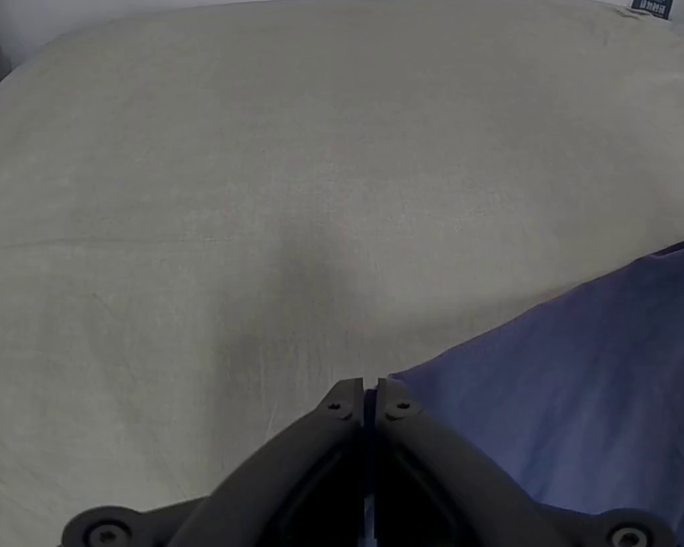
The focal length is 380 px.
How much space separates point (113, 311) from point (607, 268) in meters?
0.38

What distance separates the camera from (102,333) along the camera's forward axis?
0.774 feet

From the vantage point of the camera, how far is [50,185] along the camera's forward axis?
1.050 feet

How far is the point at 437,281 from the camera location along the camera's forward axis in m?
0.25

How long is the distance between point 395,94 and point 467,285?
9.82 inches

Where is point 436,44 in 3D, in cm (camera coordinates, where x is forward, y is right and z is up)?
(46.8, 13.6, 33.2)

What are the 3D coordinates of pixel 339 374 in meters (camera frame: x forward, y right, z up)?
(0.223, -0.002, -0.061)

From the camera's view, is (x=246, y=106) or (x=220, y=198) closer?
(x=220, y=198)

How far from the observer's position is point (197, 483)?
0.619 feet

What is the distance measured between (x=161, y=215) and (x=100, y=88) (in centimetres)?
33.0

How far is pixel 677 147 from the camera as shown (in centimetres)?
32.7

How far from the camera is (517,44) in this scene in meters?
0.47

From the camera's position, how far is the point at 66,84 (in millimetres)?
459

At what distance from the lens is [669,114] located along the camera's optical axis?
364 mm

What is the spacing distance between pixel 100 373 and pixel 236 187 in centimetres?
18.4

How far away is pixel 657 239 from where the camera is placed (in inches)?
10.23

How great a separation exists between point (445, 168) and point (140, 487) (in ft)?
1.09

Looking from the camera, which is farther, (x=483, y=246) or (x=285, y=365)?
(x=483, y=246)

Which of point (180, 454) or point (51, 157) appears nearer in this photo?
point (180, 454)

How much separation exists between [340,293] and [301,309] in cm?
2.8

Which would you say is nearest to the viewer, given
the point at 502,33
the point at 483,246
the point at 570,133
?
the point at 483,246

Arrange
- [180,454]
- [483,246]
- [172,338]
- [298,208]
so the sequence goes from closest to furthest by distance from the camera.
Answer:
[180,454]
[172,338]
[483,246]
[298,208]

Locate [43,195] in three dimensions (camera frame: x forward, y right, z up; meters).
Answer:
(0.312, -0.315, 0.068)
